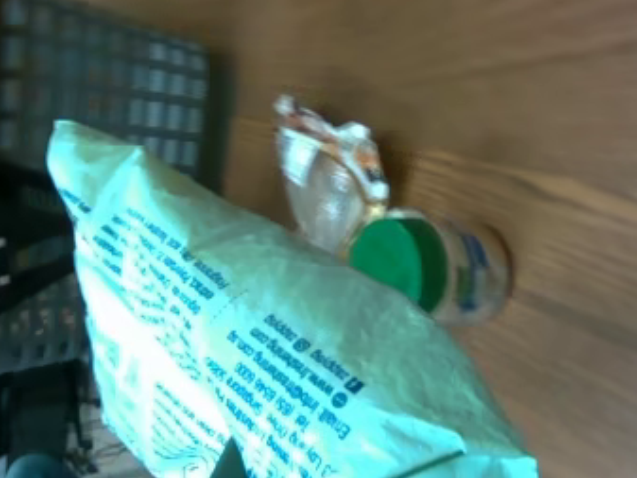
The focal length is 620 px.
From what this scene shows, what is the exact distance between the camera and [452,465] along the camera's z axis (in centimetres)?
7.1

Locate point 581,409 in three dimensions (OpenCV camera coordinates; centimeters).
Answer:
(14.9, 9.7, 34.5)

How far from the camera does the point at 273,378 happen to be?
79mm

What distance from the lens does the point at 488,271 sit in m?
0.373

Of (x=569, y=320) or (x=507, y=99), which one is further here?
(x=507, y=99)

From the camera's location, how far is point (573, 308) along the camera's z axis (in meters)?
0.352

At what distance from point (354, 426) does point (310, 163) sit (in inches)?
16.43

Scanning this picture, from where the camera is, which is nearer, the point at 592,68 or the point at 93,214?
the point at 93,214

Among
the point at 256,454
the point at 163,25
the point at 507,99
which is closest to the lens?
the point at 256,454

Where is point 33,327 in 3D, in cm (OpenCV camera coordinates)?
(-27.7, 8.6, 59.7)

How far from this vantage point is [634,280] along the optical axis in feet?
1.062

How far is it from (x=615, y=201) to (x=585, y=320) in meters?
0.069

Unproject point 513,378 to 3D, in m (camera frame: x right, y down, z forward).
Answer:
(0.122, 0.088, 0.383)

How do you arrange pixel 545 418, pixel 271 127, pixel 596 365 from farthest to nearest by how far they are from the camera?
pixel 271 127, pixel 545 418, pixel 596 365

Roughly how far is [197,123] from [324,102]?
17.7 centimetres

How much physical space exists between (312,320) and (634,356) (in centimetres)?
29.6

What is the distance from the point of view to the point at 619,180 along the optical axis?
1.090 feet

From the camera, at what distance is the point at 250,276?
3.55 inches

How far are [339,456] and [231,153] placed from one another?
640mm

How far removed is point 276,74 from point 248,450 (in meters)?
0.578

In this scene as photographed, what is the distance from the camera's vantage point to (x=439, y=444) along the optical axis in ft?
0.234

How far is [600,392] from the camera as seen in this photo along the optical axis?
337 millimetres

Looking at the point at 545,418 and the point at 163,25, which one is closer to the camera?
the point at 545,418
